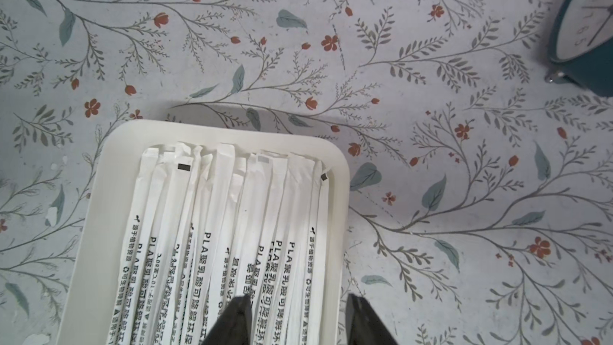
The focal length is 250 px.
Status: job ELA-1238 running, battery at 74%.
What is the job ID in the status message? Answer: ELA-1238
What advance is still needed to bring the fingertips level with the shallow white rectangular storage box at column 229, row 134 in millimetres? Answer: 140mm forward.
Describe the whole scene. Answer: A white, round-cornered container holds a row of thin white paper-wrapped sticks printed with dark lettering that includes "PLA". It rests on a pale surface patterned with leaves, vines and small reddish flowers. Part of a dark teal object shows at the top right, and dark gripper tips are at the bottom edge.
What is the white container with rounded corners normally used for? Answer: Holding and organizing small items
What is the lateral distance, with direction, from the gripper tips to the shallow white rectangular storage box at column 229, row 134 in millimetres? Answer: I'd say 59mm to the left.
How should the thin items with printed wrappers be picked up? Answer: Gently, without crushing or tearing them
